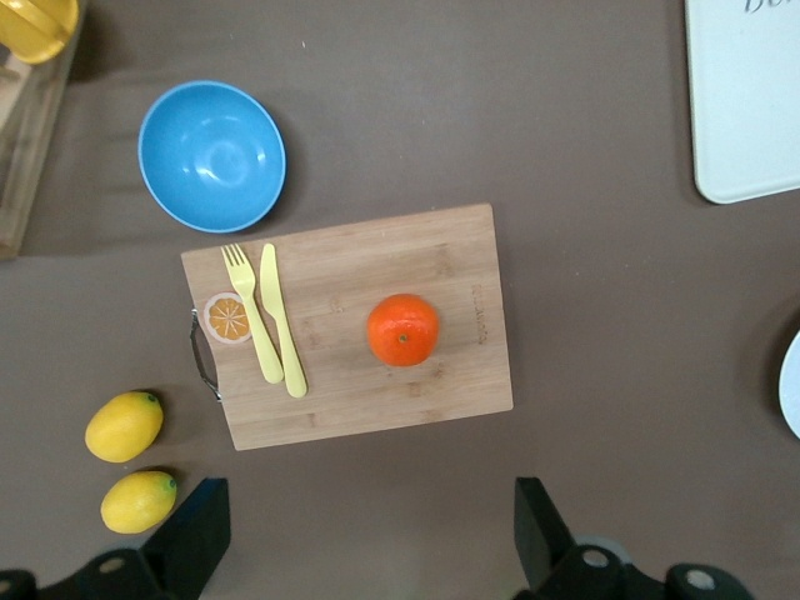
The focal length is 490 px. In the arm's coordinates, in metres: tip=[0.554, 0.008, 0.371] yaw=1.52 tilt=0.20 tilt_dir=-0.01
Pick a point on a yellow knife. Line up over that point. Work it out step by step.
Yellow knife: pixel (270, 284)
Where the gripper would land: (391, 266)
Offset right in the image ≈ -0.127 m
Offset up in the image ≈ -0.015 m
Image right, in the arm's axes = (cos(yaw), sin(yaw)) = (cos(1.52), sin(1.52)) = (0.051, 0.999)
Image up, in the arm's axes = (-sin(yaw), cos(yaw)) = (-0.999, 0.051)
Move = offset right * image right + offset up * image up = -0.127 * (0.051, 0.999) + (-0.015) * (-0.999, 0.051) = (0.009, -0.128) m
Goal = tip + move = (0.554, 0.008) + (0.009, -0.128) = (0.563, -0.120) m
Distance to move = sqrt(0.009^2 + (-0.128)^2) = 0.128 m
Already lined up (within 0.02 m)? 0.128 >= 0.02, so no
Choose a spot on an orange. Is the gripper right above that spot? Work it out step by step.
Orange: pixel (404, 324)
Where the gripper would land: (391, 266)
Offset right in the image ≈ 0.012 m
Offset up in the image ≈ -0.045 m
Image right, in the arm's axes = (cos(yaw), sin(yaw)) = (cos(1.52), sin(1.52)) = (0.051, 0.999)
Image up, in the arm's axes = (-sin(yaw), cos(yaw)) = (-0.999, 0.051)
Move = offset right * image right + offset up * image up = 0.012 * (0.051, 0.999) + (-0.045) * (-0.999, 0.051) = (0.046, 0.010) m
Goal = tip + move = (0.554, 0.008) + (0.046, 0.010) = (0.600, 0.018) m
Distance to move = sqrt(0.046^2 + 0.010^2) = 0.047 m
Lined up (within 0.02 m)? 0.047 >= 0.02, so no
